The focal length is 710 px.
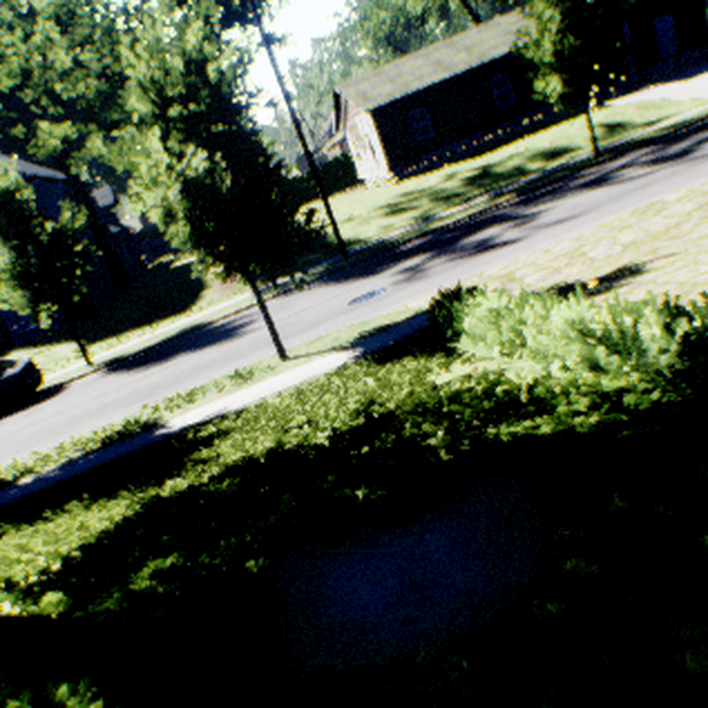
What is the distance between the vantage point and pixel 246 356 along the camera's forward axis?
1718 centimetres

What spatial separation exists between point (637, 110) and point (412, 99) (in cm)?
1373

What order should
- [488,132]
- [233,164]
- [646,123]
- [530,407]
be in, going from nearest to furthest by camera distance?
[530,407]
[233,164]
[646,123]
[488,132]

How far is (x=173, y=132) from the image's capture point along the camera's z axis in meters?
12.3

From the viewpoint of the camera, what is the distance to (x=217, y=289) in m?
31.1

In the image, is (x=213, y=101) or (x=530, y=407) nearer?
(x=530, y=407)

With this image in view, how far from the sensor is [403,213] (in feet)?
103

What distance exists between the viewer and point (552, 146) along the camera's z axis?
106 ft

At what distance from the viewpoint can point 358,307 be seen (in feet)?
57.7

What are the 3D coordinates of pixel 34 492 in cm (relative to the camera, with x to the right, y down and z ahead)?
(-569, 250, 1238)

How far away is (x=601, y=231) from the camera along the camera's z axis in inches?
605

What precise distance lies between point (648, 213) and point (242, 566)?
43.0 ft

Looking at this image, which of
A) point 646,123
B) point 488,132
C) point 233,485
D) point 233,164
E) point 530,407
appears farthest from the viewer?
point 488,132

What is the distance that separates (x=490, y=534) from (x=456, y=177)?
31538 millimetres

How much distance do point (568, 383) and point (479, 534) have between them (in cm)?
274

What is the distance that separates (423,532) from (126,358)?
69.9 feet

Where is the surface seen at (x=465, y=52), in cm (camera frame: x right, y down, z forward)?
(639, -1707, 4372)

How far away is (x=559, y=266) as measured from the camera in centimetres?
1392

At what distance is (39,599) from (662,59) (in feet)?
156

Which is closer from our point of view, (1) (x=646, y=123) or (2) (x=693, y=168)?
(2) (x=693, y=168)

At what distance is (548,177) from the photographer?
26.2 m

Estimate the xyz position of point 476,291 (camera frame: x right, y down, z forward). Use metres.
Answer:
(1.89, -0.91, 11.27)

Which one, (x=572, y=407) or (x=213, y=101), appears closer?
(x=572, y=407)
